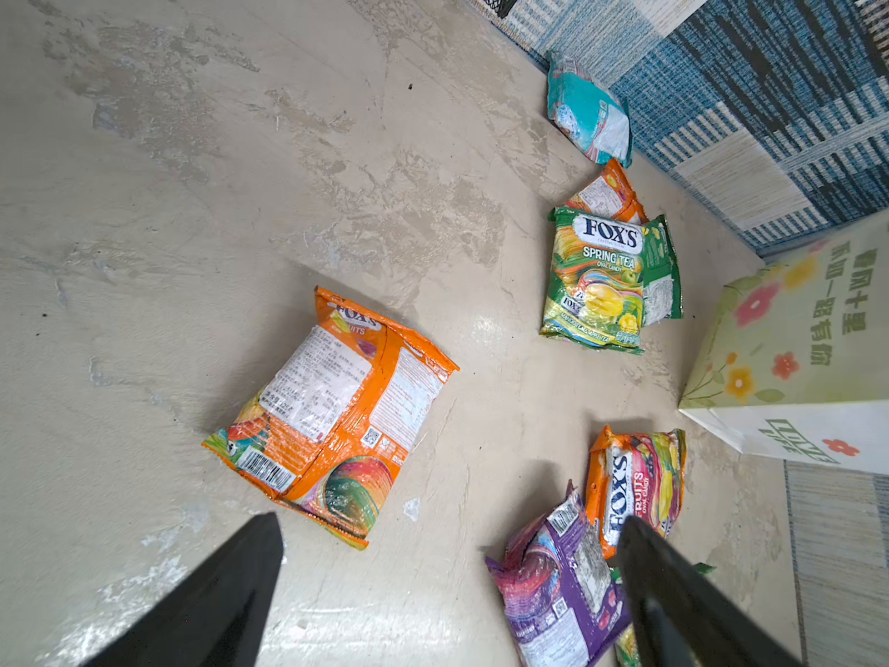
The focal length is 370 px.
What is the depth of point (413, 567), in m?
0.301
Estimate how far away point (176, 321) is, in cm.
25.1
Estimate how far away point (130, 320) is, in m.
0.239
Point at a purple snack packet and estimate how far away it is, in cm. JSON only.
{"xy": [565, 612], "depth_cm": 32.1}
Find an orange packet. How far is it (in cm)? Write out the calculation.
Pixel: (321, 438)
Endpoints: (275, 376), (409, 452)
Size in the image = sqrt((409 - 275)^2 + (452 - 376)^2) = 154 px
Physical size ≈ 11.1 cm
Distance = focal length * physical size / size in the image = 370 * 11.1 / 154 = 26.7 cm
